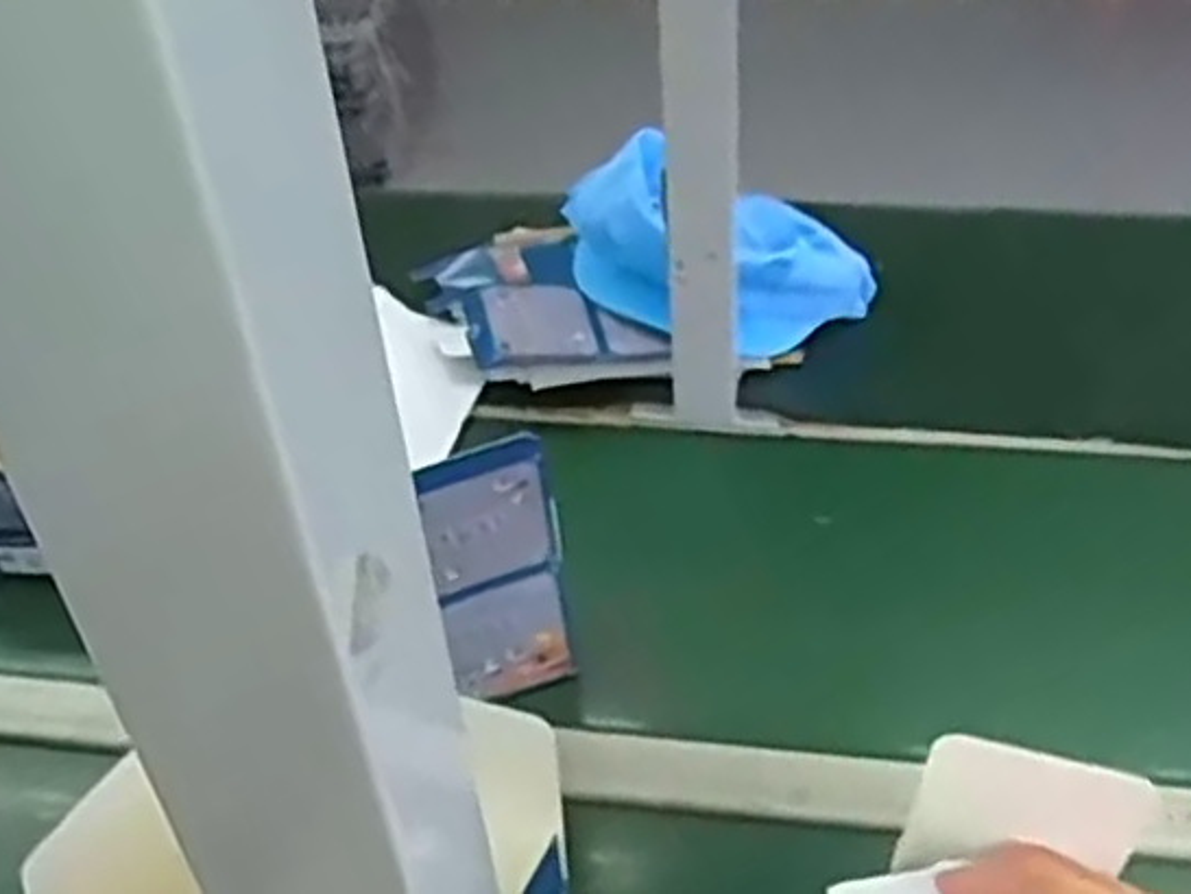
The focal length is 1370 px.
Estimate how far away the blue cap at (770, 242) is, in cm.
96.3
